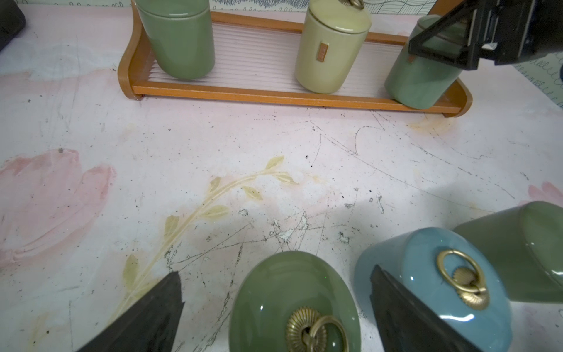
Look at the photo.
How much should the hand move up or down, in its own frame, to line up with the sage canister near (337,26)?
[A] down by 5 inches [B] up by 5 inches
B
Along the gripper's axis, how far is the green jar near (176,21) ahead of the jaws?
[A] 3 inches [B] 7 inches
B
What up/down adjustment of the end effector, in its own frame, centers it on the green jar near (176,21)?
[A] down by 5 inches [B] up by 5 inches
B
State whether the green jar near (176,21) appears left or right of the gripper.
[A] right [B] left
B
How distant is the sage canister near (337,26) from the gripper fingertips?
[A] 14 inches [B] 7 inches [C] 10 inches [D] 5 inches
C
